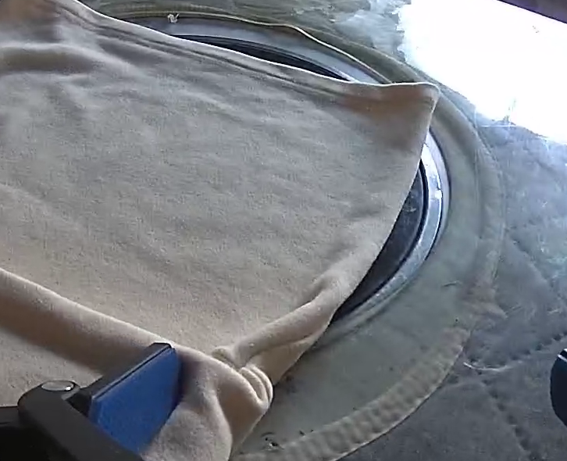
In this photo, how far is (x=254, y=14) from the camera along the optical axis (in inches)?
14.80

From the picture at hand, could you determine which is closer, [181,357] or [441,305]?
[181,357]

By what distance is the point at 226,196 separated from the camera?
23.7 centimetres

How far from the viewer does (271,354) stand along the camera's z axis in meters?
0.18

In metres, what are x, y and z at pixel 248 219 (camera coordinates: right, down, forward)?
(-0.014, -0.004, 0.228)

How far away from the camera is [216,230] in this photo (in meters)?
0.22

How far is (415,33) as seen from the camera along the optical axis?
0.39 m

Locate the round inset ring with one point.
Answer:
(437, 181)

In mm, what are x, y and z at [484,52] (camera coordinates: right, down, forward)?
(139, -125, 376)

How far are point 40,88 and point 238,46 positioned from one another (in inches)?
4.82

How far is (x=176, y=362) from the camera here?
5.12 inches

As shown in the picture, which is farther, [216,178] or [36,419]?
[216,178]

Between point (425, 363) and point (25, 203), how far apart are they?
0.544 feet

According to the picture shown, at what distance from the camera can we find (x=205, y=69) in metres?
0.31

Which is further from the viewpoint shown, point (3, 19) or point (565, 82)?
point (565, 82)

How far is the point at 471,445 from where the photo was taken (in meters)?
0.16

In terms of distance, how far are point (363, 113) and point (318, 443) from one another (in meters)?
0.18

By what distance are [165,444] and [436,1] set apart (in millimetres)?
424
